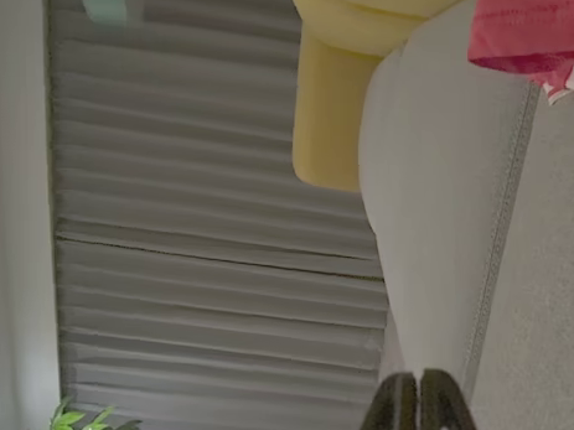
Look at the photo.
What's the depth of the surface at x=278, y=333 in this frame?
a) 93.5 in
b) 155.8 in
b
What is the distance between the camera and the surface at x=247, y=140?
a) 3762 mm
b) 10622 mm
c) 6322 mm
a
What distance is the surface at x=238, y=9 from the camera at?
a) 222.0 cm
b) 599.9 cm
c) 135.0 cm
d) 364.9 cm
d
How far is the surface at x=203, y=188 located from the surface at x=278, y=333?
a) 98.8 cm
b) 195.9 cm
a
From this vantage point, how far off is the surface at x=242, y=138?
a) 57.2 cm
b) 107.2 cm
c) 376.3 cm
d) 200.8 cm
c
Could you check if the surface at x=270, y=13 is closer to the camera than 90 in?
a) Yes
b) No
b
